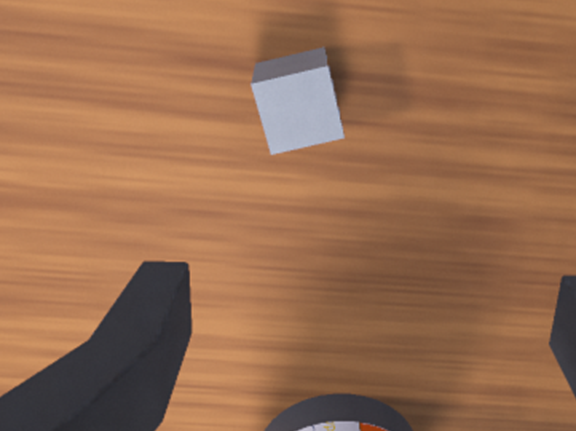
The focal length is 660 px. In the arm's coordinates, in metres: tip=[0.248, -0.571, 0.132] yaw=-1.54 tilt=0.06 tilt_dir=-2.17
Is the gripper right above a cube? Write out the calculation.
Cube: at (297, 101)
Spot straight below the gripper: (339, 114)
Gap right in the picture ≈ -0.015 m
Gap up in the picture ≈ 0.011 m
Picture right, in the arm's axes = (cos(yaw), sin(yaw)) = (cos(-1.54), sin(-1.54)) = (0.031, -1.000)
Picture up, in the arm's axes = (-sin(yaw), cos(yaw)) = (1.000, 0.031)
Move = gap right * picture right + gap up * picture up = -0.015 * (0.031, -1.000) + 0.011 * (1.000, 0.031) = (0.011, 0.015) m
Target = tip + move = (0.248, -0.571) + (0.011, 0.015) = (0.259, -0.556) m
Distance to move = sqrt(0.011^2 + 0.015^2) = 0.019 m
Lined up (within 0.02 m)? 0.019 < 0.02, so yes
